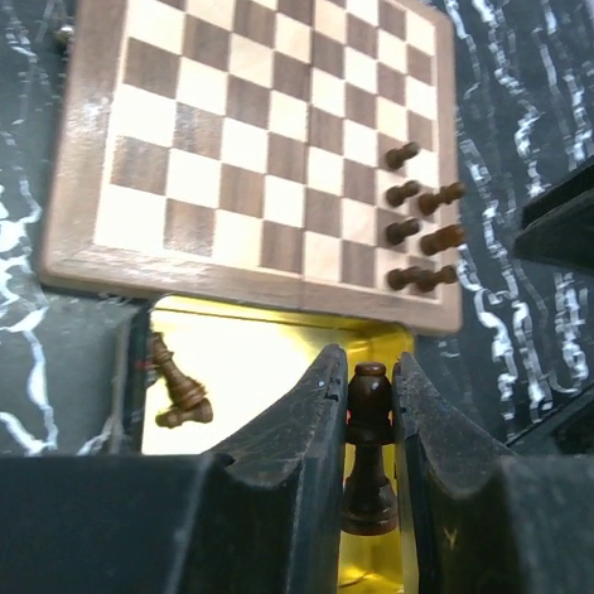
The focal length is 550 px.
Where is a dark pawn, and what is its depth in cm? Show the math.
Pixel: (370, 502)
Edges: (370, 362), (370, 535)
Size in the image = 535 - 362 = 173 px
True size: about 4.2 cm
Depth = focal length * true size / size in the image = 550 * 4.2 / 173 = 13.4 cm
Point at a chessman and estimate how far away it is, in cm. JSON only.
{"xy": [192, 410], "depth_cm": 30.2}
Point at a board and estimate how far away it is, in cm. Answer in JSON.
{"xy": [247, 92], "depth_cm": 34.8}
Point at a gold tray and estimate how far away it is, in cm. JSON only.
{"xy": [244, 341], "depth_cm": 34.1}
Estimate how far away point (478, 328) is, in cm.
47.7
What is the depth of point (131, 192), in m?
0.295
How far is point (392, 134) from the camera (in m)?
0.420
